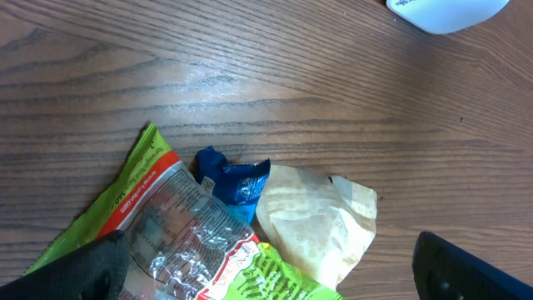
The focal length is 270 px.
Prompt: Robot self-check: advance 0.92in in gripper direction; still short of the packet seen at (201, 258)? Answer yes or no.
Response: Yes

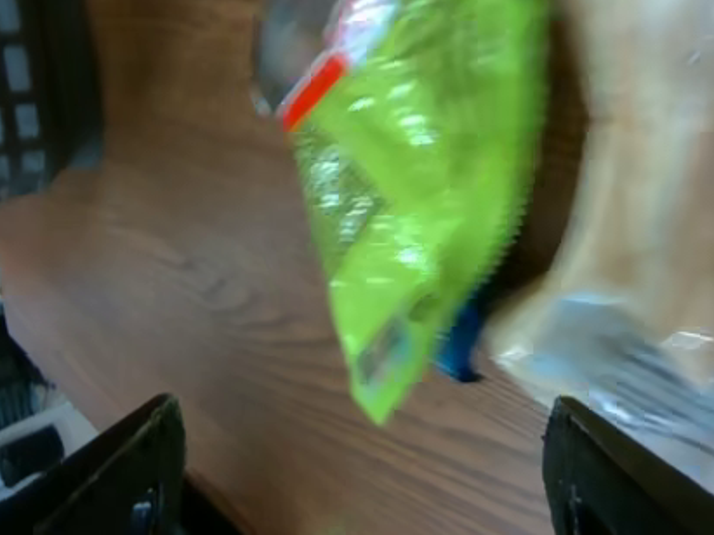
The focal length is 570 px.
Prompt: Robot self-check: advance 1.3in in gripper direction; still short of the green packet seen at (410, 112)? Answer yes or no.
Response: Yes

